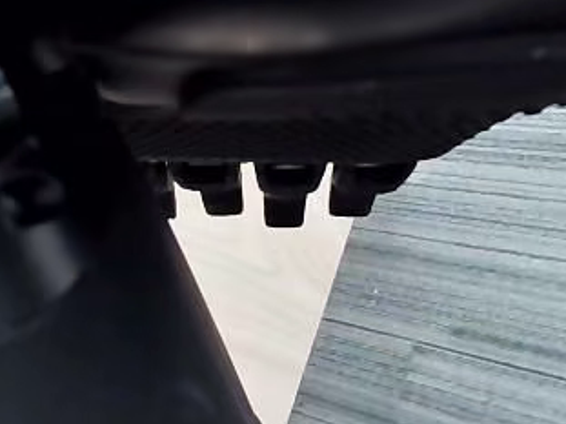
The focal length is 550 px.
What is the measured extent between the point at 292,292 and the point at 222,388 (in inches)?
19.30

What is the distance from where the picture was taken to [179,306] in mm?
67

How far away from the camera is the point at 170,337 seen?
6.5 cm

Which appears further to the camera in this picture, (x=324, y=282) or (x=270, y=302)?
(x=324, y=282)

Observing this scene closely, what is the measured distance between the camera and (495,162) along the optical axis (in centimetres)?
66.5

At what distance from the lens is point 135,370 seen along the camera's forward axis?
6.1 cm

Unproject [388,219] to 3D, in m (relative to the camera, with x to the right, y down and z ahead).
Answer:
(0.131, 0.011, 0.696)

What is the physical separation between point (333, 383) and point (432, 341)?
12.5 cm

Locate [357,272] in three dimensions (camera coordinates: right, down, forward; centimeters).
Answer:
(9.3, 7.6, 68.6)

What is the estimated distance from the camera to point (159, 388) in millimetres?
64

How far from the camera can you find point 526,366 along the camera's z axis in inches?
22.38

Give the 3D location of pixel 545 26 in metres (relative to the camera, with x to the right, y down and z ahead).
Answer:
(0.025, -0.017, 0.056)

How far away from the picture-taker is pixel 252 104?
63mm

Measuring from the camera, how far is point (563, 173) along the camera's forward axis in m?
0.63

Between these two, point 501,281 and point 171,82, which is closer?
point 171,82

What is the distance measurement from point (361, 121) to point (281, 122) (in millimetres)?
10

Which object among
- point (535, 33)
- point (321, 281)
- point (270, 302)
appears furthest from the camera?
point (321, 281)

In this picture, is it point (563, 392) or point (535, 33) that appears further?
point (563, 392)

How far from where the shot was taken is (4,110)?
0.05m

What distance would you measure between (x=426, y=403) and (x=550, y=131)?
334 mm

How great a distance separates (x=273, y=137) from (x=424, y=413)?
1.921 ft

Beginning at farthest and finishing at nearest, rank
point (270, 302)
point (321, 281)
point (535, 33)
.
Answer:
point (321, 281)
point (270, 302)
point (535, 33)

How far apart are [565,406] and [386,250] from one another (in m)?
0.25
